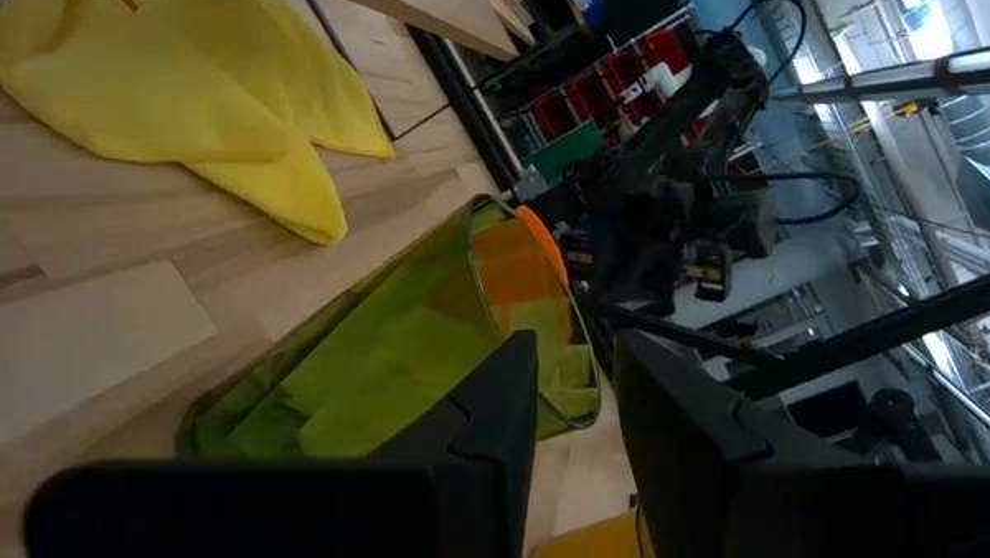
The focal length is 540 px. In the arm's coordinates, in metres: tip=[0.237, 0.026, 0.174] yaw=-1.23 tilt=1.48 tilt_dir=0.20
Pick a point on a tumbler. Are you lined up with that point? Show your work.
Tumbler: pixel (396, 360)
Going straight down, the gripper lands: below the picture
Error right in the picture: about 0.007 m
Error up in the picture: about 0.050 m
Picture right, in the arm's axes = (cos(yaw), sin(yaw)) = (cos(-1.23), sin(-1.23)) = (0.334, -0.942)
Picture up, in the arm's axes = (-sin(yaw), cos(yaw)) = (0.942, 0.334)
Move = error right * picture right + error up * picture up = 0.007 * (0.334, -0.942) + 0.050 * (0.942, 0.334) = (0.049, 0.010) m
New position = tip + move = (0.237, 0.026) + (0.049, 0.010) = (0.286, 0.036) m
Length of the move = sqrt(0.049^2 + 0.010^2) = 0.050 m
Lined up (within 0.02 m)? 0.050 >= 0.02, so no
